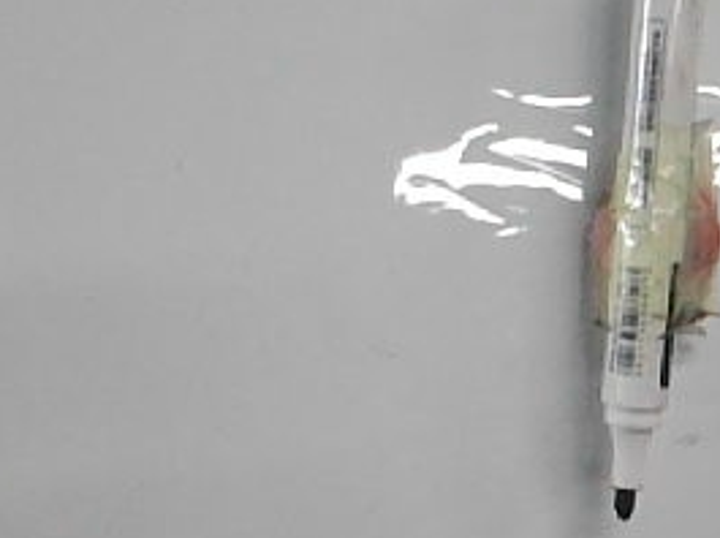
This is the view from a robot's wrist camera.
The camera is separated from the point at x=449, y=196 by 30.1 cm.
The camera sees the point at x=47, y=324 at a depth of 29.9 cm.
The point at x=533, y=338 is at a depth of 30.3 cm.
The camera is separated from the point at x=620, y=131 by 30.2 cm.
